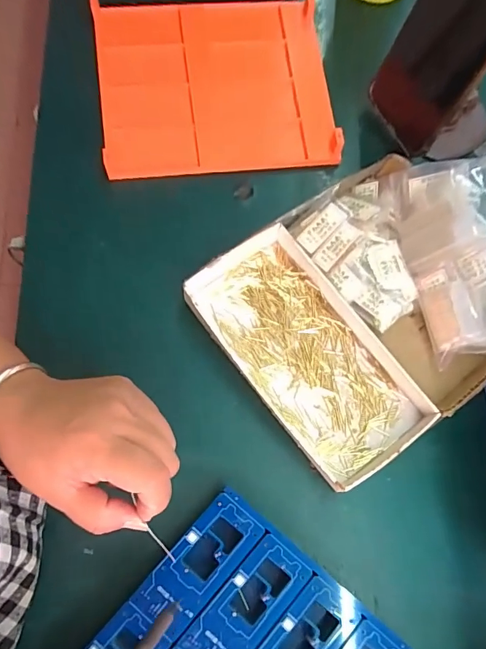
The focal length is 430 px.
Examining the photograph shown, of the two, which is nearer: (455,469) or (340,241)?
(455,469)

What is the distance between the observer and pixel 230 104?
42.3 centimetres

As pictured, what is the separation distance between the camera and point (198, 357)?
334 millimetres

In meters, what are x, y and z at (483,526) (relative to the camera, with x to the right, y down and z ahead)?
(0.178, 0.150, 0.290)

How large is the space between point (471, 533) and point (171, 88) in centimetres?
43.4

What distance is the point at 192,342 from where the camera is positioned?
0.34 meters

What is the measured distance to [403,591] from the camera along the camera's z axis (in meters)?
0.27

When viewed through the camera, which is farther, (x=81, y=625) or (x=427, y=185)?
(x=427, y=185)

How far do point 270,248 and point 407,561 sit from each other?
26.1 cm

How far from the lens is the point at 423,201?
357mm

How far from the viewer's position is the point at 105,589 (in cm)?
25.7

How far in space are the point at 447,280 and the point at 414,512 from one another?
172 millimetres

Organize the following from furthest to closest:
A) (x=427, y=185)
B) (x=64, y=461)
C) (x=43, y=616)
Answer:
(x=427, y=185), (x=43, y=616), (x=64, y=461)

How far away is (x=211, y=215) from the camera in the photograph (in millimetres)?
381

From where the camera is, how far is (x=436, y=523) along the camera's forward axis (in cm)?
29.1

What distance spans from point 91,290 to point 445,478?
30.7 cm

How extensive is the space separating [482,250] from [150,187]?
26.2 centimetres

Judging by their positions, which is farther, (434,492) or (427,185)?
(427,185)

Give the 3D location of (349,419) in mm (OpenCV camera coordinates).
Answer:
(80, 75, 312)

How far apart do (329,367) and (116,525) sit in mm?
189

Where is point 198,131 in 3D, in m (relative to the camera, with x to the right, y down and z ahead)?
(-0.037, -0.149, 0.408)

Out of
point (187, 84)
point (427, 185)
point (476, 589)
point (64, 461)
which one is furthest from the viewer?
point (187, 84)

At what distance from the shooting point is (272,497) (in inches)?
11.38
